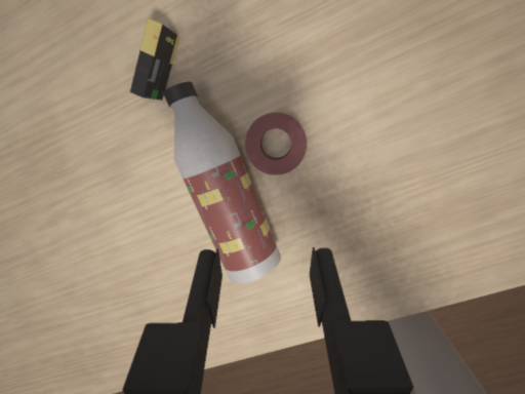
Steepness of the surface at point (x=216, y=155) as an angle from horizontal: 34 degrees
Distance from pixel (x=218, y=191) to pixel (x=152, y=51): 0.139 meters
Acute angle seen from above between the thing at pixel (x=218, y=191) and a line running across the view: 69 degrees
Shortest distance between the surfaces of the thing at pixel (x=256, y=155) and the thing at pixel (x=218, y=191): 0.007 meters
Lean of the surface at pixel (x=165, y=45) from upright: 0 degrees
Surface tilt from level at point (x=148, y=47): 0 degrees
